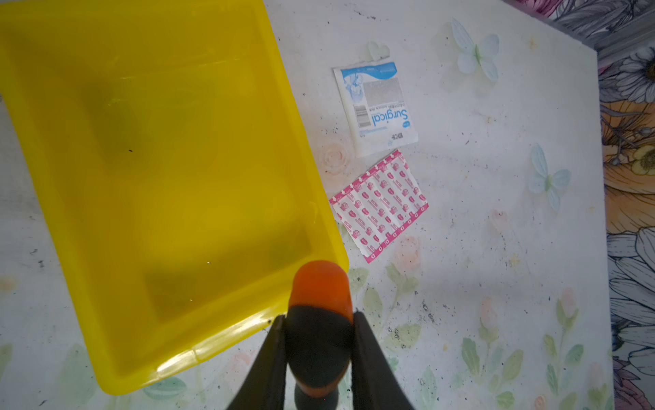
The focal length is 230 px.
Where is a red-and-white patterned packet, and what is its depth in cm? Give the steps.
Location: (380, 204)
Opposite edges: (360, 176), (402, 231)
Apparent size = sqrt((402 - 360)**2 + (231 - 176)**2) = 69 px
Actual size ~ 8.8 cm
Distance = focal length * actual size / apparent size = 230 * 8.8 / 69 = 29.3 cm
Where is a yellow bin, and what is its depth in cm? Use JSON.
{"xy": [146, 91], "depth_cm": 22.1}
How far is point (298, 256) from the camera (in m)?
0.250
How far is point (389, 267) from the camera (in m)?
0.289
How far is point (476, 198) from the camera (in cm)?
34.2
